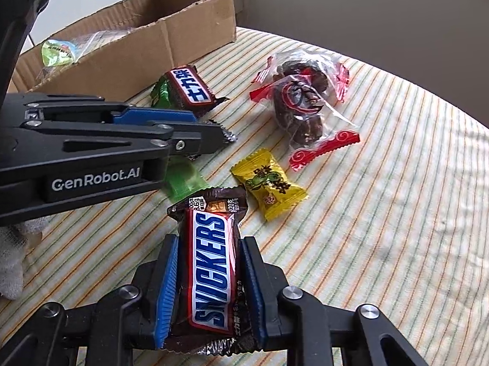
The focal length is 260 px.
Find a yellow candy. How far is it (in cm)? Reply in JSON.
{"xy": [265, 179], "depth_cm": 15.5}
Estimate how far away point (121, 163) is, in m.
0.087
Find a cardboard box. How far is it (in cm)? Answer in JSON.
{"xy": [178, 25], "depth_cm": 21.7}
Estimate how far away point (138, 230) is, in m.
0.153
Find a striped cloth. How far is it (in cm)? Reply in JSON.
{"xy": [422, 221], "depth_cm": 12.6}
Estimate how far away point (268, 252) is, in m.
0.135
